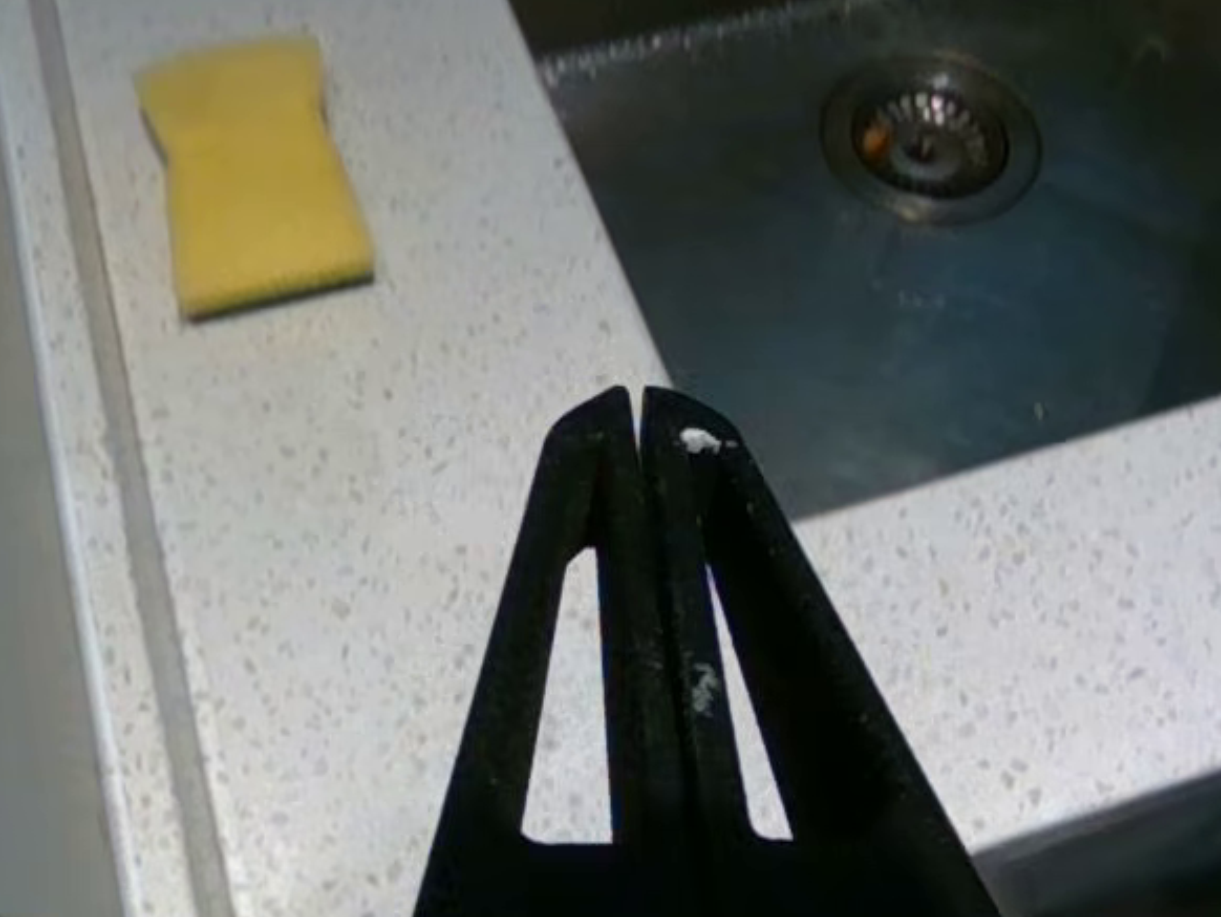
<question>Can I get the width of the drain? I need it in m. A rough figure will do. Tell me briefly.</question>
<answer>0.11m wide.</answer>
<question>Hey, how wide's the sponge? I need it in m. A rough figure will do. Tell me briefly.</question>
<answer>Around 0.05m across.</answer>
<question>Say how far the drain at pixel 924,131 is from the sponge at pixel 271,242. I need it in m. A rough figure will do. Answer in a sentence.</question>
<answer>It comes to 0.44m.</answer>
